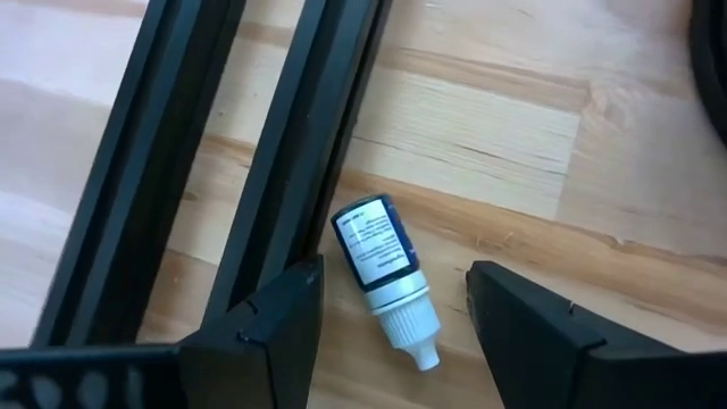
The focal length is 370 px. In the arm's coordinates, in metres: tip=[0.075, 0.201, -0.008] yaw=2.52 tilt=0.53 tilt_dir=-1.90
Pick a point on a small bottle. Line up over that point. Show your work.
Small bottle: at (382, 257)
Where the gripper would land: (400, 272)
Gap right in the image ≈ -0.003 m
Gap up in the image ≈ 0.005 m
Image right, in the arm's axes = (cos(yaw), sin(yaw)) = (cos(2.52), sin(2.52)) = (-0.813, 0.582)
Image up, in the arm's axes = (-sin(yaw), cos(yaw)) = (-0.582, -0.813)
Move = gap right × image right + gap up × image up = -0.003 × (-0.813, 0.582) + 0.005 × (-0.582, -0.813) = (0.000, -0.006) m
Goal = tip + move = (0.075, 0.201) + (0.000, -0.006) = (0.075, 0.195) m
Length of the move = √(0.000² + (-0.006)²) = 0.006 m
Lined up before moving (within 0.02 m)? 0.006 < 0.02, so yes
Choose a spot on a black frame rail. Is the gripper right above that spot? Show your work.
Black frame rail: at (298, 149)
Where the gripper would land: (400, 272)
Gap right in the image ≈ -0.029 m
Gap up in the image ≈ 0.037 m
Image right, in the arm's axes = (cos(yaw), sin(yaw)) = (cos(2.52), sin(2.52)) = (-0.813, 0.582)
Image up, in the arm's axes = (-sin(yaw), cos(yaw)) = (-0.582, -0.813)
Move = gap right × image right + gap up × image up = -0.029 × (-0.813, 0.582) + 0.037 × (-0.582, -0.813) = (0.002, -0.047) m
Goal = tip + move = (0.075, 0.201) + (0.002, -0.047) = (0.077, 0.154) m
Length of the move = √(0.002² + (-0.047)²) = 0.047 m
Lined up (within 0.02 m)? 0.047 ≥ 0.02, so no
